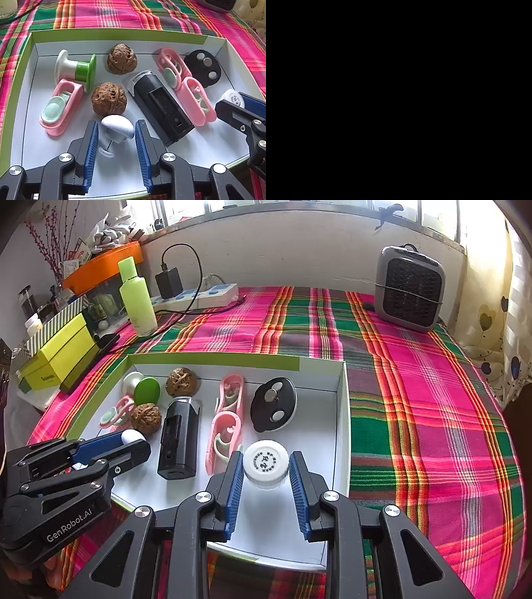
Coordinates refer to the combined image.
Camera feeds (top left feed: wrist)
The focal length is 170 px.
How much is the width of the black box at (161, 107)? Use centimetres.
2.8
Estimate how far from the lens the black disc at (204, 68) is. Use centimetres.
16.8
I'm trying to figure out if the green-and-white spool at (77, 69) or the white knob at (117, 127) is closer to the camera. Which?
white knob
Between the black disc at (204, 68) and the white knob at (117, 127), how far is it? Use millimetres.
122
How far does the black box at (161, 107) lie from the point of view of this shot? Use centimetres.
12.9
